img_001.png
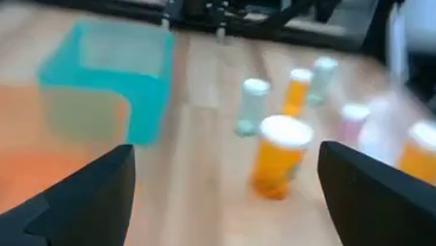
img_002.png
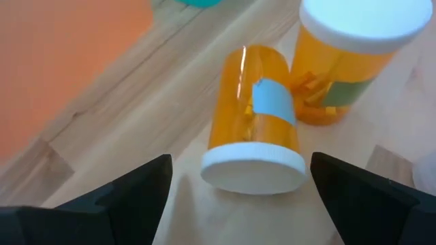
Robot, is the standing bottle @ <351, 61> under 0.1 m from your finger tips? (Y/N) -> Y
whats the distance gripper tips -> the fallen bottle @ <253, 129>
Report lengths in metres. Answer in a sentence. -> The gap from the gripper tips to the fallen bottle @ <253, 129> is around 0.027 m.
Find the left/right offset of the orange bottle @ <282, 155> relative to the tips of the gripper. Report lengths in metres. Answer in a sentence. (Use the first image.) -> To line the gripper up with the orange bottle @ <282, 155>, it needs to move 0.070 m to the right.
